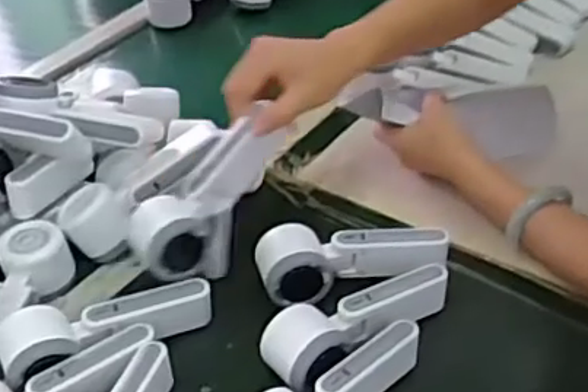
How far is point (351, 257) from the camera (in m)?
0.702
